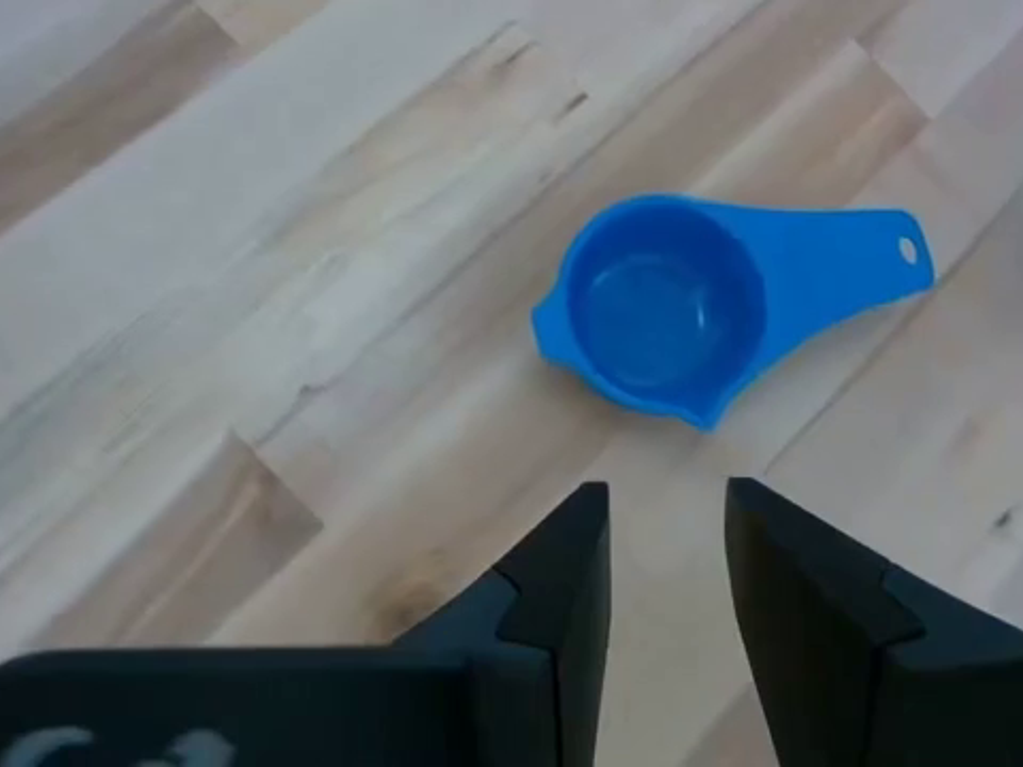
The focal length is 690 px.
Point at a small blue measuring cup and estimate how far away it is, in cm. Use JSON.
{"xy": [704, 284], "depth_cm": 22.8}
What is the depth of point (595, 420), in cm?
22.9
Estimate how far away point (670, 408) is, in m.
0.199
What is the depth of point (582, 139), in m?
0.244
